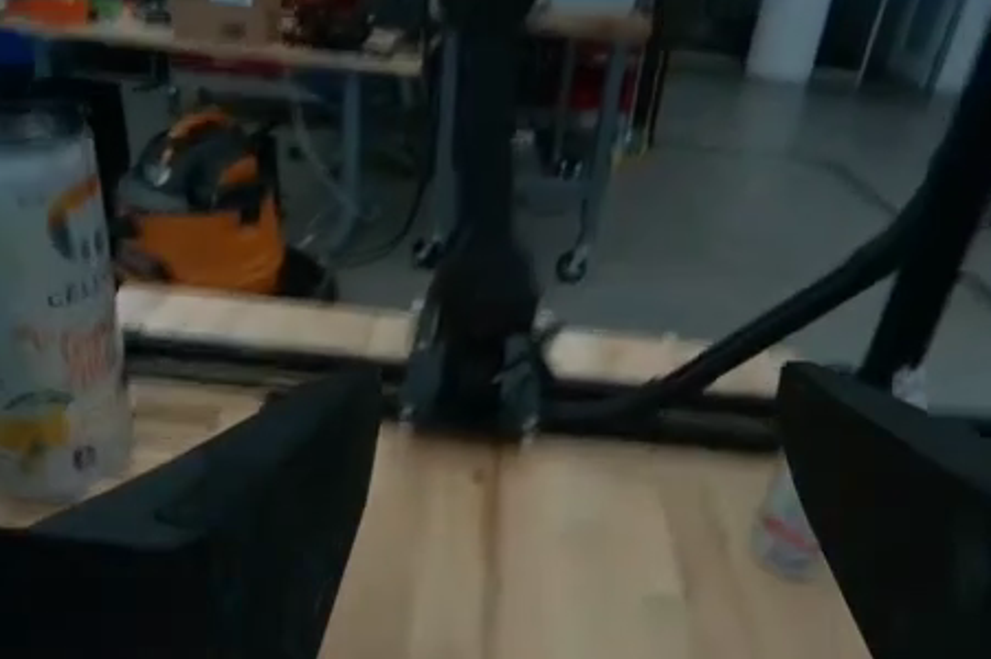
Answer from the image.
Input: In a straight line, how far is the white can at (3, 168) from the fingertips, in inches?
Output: about 9.2in
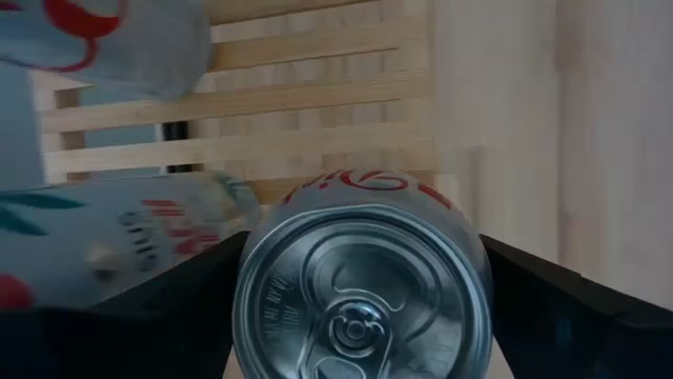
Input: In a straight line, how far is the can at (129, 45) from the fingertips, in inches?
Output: about 5.0in
